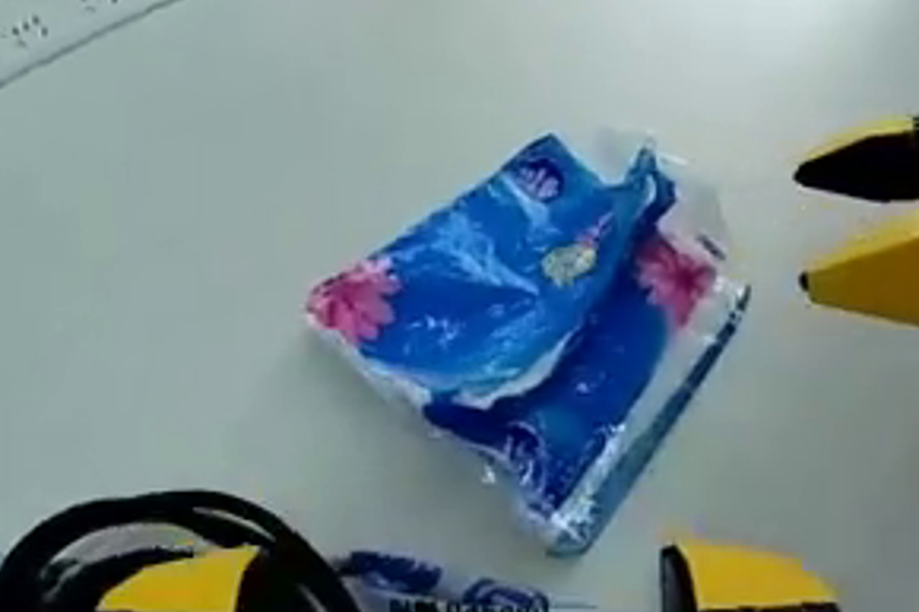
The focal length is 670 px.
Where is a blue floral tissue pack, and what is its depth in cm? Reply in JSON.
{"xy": [549, 315], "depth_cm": 20.3}
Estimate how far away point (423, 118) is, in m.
0.28
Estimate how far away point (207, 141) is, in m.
0.25
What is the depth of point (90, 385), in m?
0.18
